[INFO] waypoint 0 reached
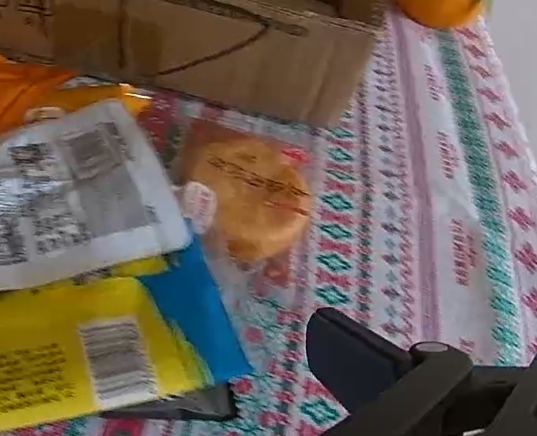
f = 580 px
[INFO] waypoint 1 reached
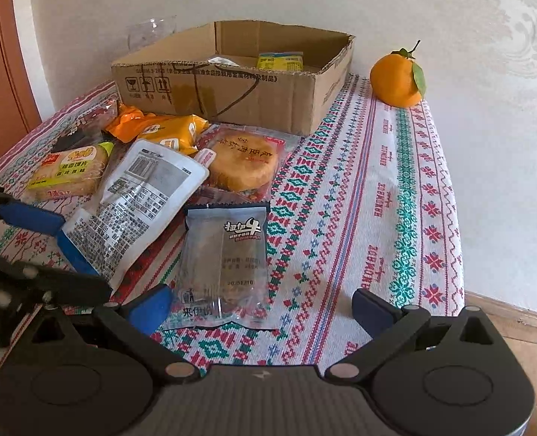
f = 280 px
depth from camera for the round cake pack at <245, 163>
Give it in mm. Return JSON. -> {"estimate_mm": 202}
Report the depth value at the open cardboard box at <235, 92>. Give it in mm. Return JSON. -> {"estimate_mm": 236}
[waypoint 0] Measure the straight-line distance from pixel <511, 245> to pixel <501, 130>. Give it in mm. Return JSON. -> {"estimate_mm": 100}
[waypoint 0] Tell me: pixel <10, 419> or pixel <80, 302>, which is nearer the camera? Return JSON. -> {"estimate": "pixel <10, 419>"}
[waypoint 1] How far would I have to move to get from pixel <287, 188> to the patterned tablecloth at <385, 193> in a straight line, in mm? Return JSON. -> {"estimate_mm": 81}
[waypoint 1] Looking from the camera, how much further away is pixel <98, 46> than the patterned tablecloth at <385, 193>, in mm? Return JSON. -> {"estimate_mm": 306}
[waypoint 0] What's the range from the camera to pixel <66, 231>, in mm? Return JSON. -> {"estimate_mm": 189}
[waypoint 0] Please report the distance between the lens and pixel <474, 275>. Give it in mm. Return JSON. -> {"estimate_mm": 276}
